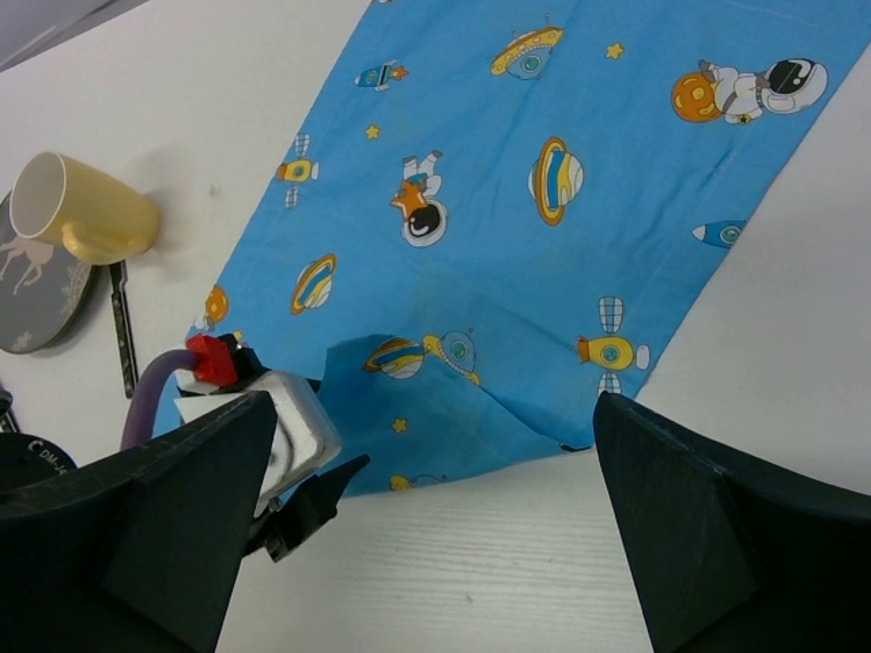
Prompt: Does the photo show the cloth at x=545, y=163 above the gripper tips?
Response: Yes.

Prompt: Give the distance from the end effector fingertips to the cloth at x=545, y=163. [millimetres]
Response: The gap is 278 mm.

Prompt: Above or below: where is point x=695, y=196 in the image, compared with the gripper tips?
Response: Point x=695, y=196 appears above the gripper tips in the image.

